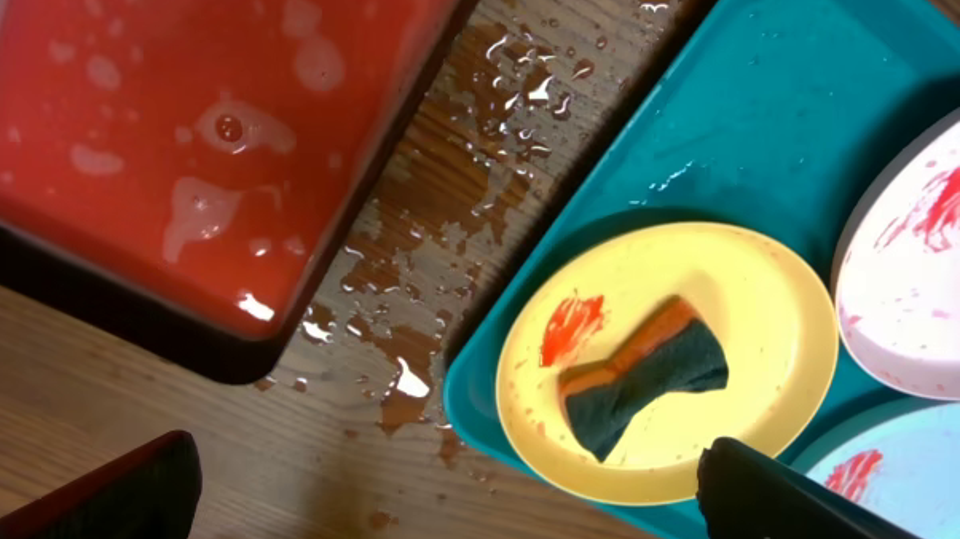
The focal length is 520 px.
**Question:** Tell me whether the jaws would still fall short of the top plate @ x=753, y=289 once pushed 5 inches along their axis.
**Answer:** Yep

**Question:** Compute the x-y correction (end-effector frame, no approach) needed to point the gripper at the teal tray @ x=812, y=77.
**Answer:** Right 6.7 inches, then up 2.0 inches

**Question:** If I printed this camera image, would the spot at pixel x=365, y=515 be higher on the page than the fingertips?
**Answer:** Nope

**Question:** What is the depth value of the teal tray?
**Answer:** ~9.5 inches

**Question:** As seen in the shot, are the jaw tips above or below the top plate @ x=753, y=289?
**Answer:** Below

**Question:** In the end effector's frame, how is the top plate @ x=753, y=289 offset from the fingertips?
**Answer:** Right 6.5 inches, then down 2.3 inches, then forward 7.1 inches

